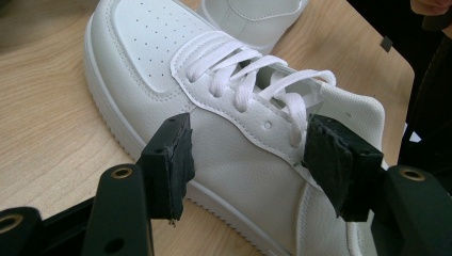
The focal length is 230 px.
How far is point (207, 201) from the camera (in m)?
0.143
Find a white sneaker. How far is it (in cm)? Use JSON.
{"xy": [163, 72], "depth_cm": 13.4}
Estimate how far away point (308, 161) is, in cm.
9.6
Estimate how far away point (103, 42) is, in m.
0.139
